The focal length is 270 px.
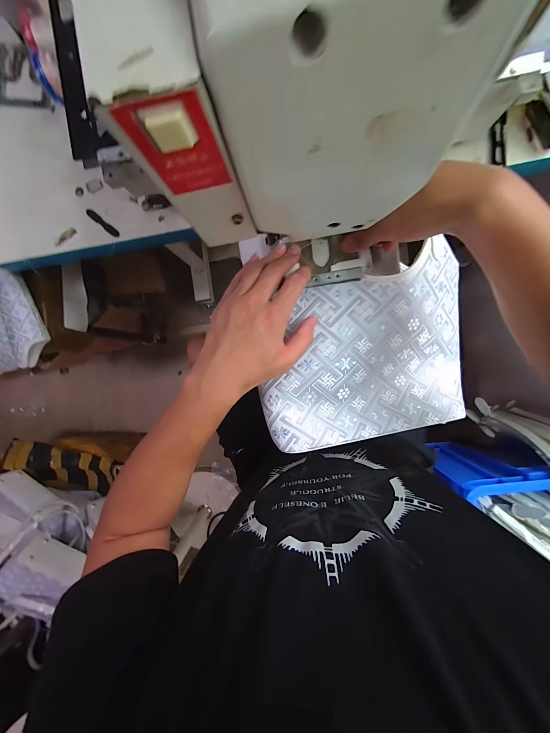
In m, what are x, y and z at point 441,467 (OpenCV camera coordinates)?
(0.379, 0.229, 0.602)

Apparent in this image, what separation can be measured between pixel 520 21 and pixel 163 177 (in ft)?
0.48

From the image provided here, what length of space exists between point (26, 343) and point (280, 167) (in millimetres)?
702

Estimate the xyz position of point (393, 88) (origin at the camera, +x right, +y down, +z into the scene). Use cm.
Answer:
(4.5, -10.6, 10.1)

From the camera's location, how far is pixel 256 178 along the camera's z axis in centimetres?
13.8

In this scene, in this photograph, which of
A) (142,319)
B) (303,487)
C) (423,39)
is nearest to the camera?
(423,39)

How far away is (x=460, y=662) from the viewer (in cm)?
14.6

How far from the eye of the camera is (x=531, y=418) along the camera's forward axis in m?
0.60

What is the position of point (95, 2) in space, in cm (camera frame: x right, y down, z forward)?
(-6.2, -12.5, 9.1)

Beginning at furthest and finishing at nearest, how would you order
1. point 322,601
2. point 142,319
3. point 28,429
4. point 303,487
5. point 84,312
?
point 28,429, point 142,319, point 84,312, point 303,487, point 322,601

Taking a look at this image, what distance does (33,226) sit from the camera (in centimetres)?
49.3

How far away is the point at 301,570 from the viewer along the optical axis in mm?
207

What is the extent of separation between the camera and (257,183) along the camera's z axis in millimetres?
143

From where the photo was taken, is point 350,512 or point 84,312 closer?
point 350,512

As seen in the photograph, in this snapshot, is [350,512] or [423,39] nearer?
[423,39]

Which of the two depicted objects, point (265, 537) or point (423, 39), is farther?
point (265, 537)

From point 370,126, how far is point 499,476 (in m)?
0.66

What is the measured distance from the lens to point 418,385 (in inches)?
15.15

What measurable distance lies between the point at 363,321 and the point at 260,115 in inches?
9.72

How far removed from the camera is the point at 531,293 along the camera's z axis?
0.22 metres

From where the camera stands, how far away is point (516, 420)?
59.9 cm

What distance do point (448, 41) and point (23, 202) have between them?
2.301ft

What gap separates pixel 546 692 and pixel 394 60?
0.29 metres
